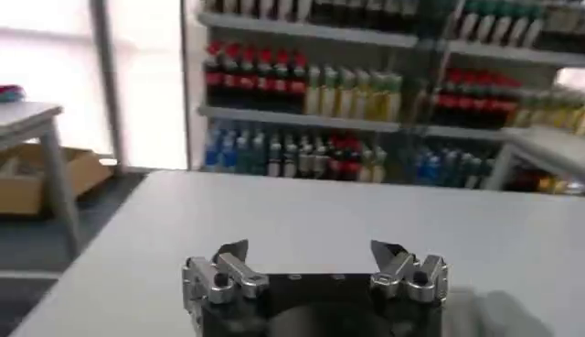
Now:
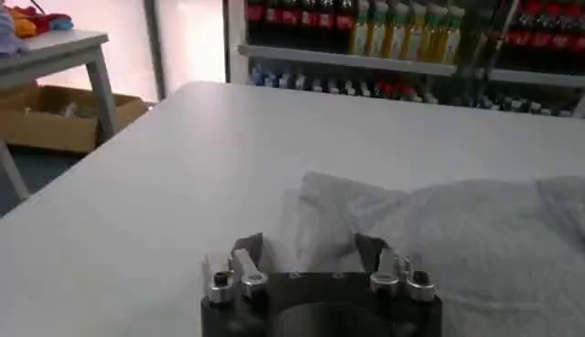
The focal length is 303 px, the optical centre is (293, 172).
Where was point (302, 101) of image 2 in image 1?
[261, 197]
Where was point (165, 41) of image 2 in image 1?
[122, 96]
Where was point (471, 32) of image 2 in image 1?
[408, 95]
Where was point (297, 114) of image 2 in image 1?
[258, 216]
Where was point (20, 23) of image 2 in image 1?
out of view
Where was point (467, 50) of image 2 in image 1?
[407, 110]
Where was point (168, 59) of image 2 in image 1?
[125, 113]
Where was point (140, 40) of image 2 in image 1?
[94, 95]
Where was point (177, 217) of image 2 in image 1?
out of view
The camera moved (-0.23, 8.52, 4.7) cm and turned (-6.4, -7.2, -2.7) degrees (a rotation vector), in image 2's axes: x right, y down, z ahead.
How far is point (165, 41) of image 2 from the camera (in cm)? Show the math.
Match in image 1: (122, 96)
Lens distortion: small
With the camera's turn undone = (122, 96) rotated by (6.4, 7.2, 2.7) degrees = (169, 58)
Parallax in y = 58 − 41 = 17 px
Pixels from centre = 58 − 172 = -114 px
Depth = (focal length × move down − pixels from centre × move ahead) ÷ parallax = (303 × 8.52 − (-114) × 4.7) ÷ 17 = (2581.56 − (-535.8)) ÷ 17 = 3117.36 ÷ 17 = 183.4 cm
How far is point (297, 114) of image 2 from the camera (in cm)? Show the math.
Match in image 1: (258, 216)
Lens distortion: small
With the camera's turn undone = (258, 216) rotated by (6.4, 7.2, 2.7) degrees = (295, 181)
Parallax in y = 181 − 114 = 67 px
Pixels from centre = 181 − 172 = 9 px
Depth = (focal length × move down − pixels from centre × move ahead) ÷ parallax = (303 × 8.52 − 9 × 4.7) ÷ 67 = (2581.56 − 42.3) ÷ 67 = 2539.26 ÷ 67 = 37.9 cm
